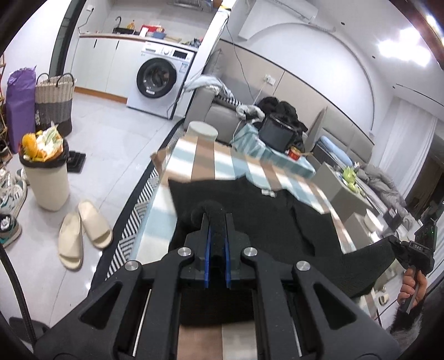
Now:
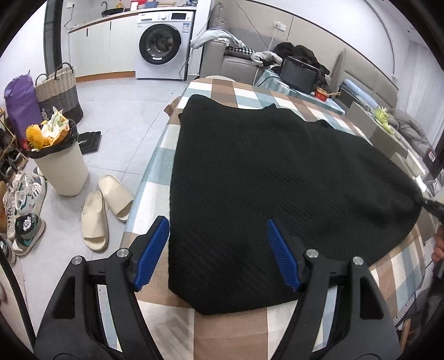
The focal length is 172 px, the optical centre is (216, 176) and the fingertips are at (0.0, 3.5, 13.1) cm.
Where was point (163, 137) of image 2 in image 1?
[154, 196]
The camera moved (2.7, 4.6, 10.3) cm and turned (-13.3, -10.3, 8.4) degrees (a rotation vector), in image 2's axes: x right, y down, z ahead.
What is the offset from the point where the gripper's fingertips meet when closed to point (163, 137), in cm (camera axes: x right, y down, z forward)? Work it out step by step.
In image 1: (154, 196)
Lens distortion: too large to triangulate
Depth ≈ 29.4 cm
Right of the camera ≈ -9.5 cm
Down from the camera ≈ -7.0 cm
Offset = (right, down, depth) - fingertips = (-9.5, -7.0, 29.4) - (0.0, 3.5, 13.1) = (-9.5, -10.5, 16.3) cm
Between the fingers? no
